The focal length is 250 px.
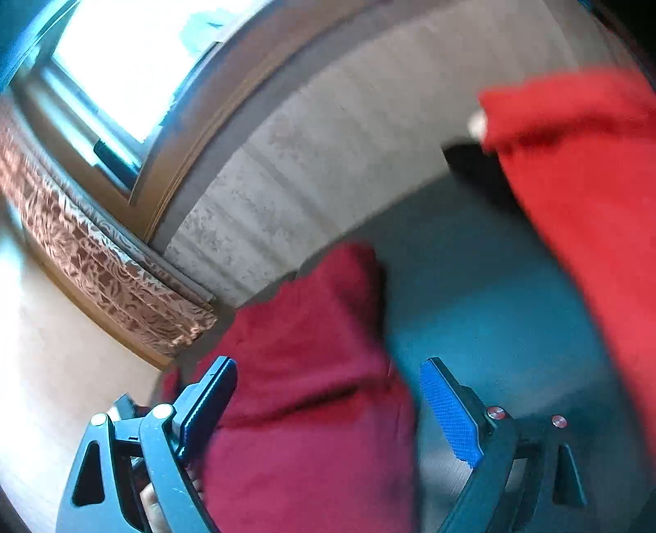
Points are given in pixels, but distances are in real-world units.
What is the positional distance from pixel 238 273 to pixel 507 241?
2.137 feet

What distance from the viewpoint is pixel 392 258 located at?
307 mm

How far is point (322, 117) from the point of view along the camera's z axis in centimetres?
39.8

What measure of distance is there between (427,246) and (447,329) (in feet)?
0.383

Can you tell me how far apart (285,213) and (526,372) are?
1.756 feet

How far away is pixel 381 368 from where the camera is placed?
19.9 centimetres

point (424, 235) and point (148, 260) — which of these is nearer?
point (424, 235)

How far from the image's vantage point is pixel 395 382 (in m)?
0.189

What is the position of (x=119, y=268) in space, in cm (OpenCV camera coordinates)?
(-59.6, -4.7, 52.8)

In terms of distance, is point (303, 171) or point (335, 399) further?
point (303, 171)

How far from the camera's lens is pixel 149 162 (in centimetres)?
45.9

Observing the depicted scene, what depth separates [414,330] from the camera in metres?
0.218

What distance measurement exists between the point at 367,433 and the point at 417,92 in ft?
1.664

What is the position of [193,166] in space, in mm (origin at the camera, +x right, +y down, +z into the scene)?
(-317, -275, 476)

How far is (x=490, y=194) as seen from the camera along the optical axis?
0.247 metres

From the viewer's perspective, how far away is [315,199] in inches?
20.67

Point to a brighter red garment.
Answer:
[583,197]
